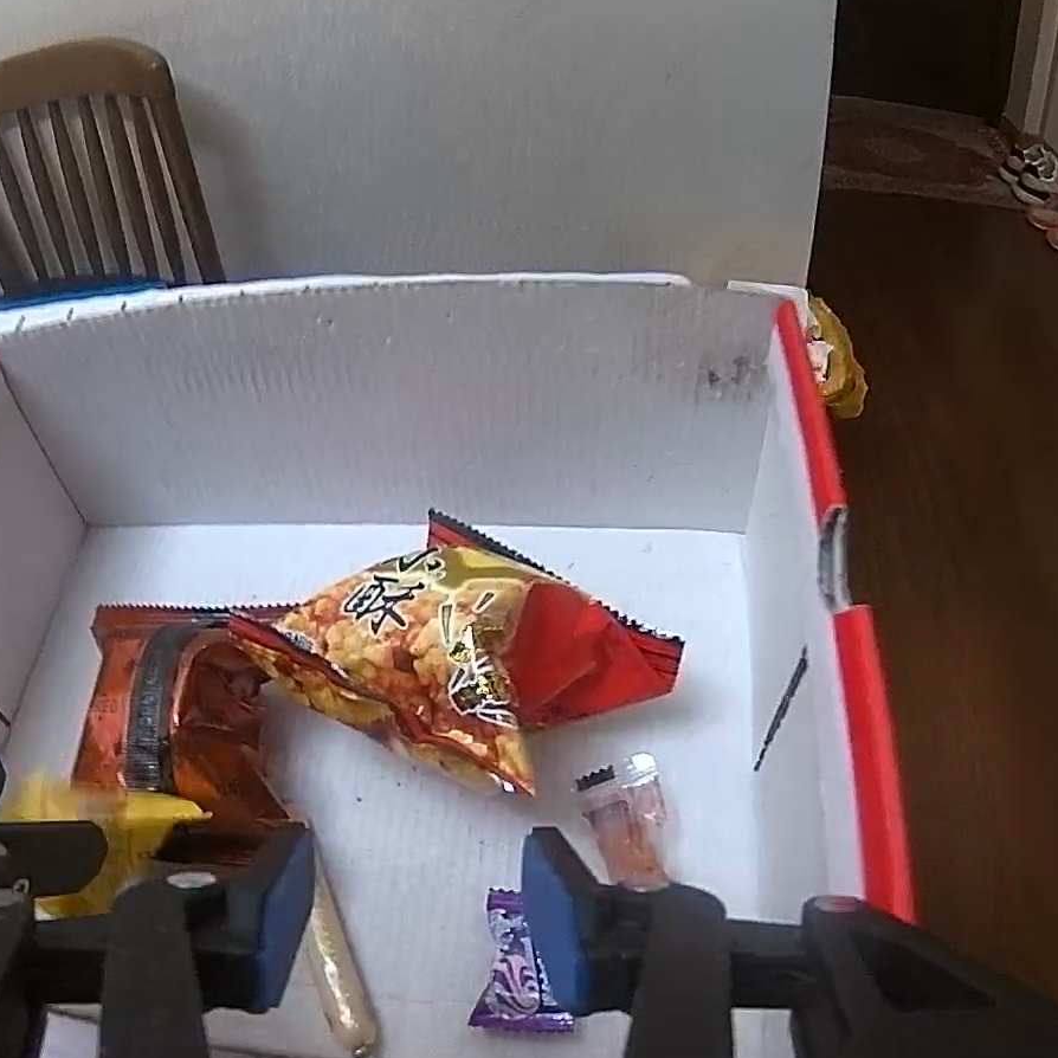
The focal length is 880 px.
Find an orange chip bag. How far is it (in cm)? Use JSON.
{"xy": [447, 649], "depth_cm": 21.8}
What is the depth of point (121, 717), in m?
0.248
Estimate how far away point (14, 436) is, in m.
0.305
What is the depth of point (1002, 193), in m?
1.773
